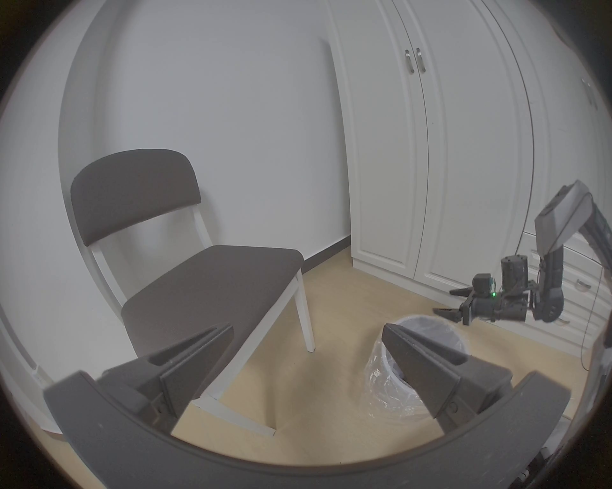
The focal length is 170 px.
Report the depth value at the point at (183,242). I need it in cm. I'd estimate 57.4 centimetres.
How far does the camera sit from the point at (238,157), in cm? Close to 63.9 centimetres.
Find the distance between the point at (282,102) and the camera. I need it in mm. Looks like 673 millimetres.
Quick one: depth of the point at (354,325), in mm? 660 millimetres or so.
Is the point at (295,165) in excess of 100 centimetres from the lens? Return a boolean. False
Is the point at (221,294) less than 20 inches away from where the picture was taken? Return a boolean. True
